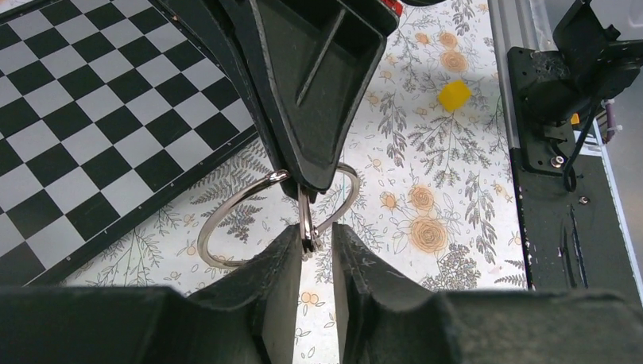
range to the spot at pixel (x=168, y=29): 42 cm.
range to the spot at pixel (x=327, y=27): 15 cm.
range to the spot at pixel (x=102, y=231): 31 cm.
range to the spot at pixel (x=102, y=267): 31 cm.
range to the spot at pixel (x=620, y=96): 49 cm.
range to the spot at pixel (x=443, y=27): 51 cm.
